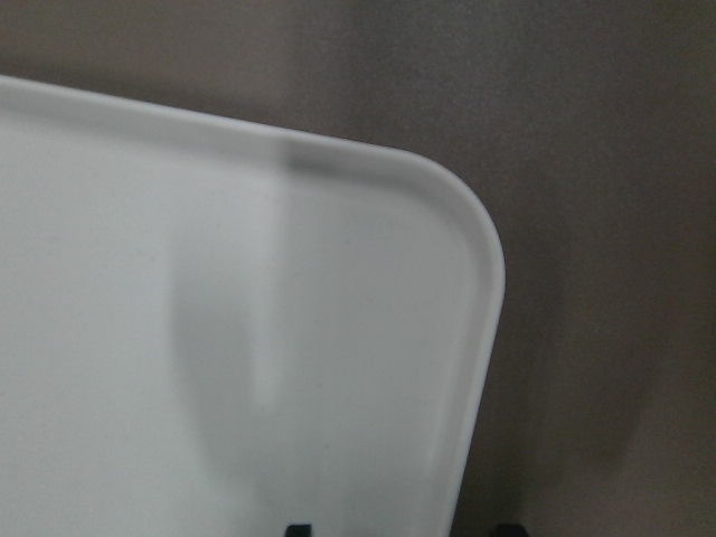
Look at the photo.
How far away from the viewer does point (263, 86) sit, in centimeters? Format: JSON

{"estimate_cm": 15.1}

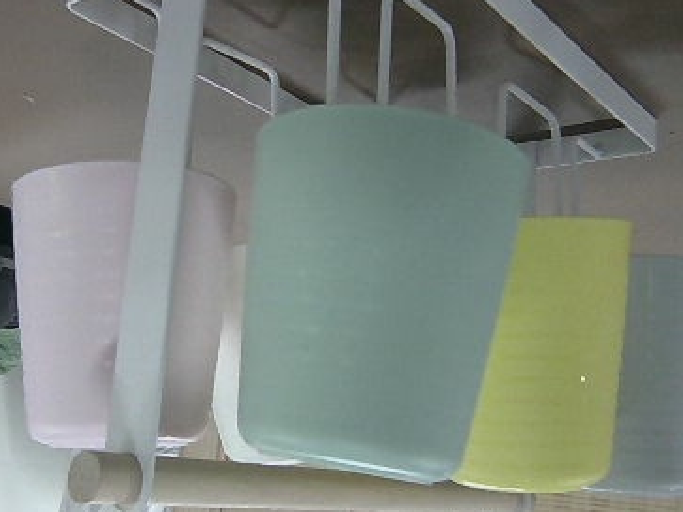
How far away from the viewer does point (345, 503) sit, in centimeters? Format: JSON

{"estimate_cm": 30.0}

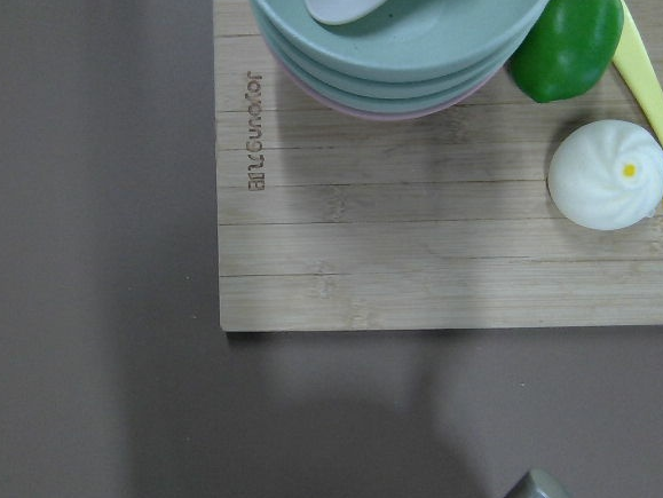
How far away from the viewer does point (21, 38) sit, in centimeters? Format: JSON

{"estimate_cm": 32.9}

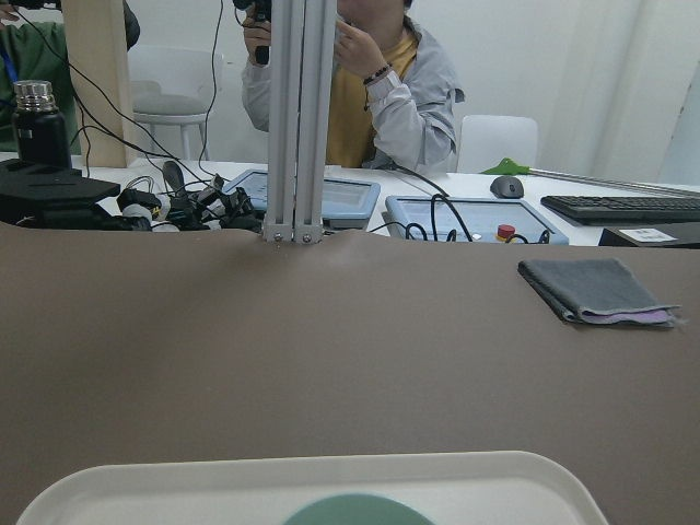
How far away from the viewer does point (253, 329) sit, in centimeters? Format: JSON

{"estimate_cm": 43.7}

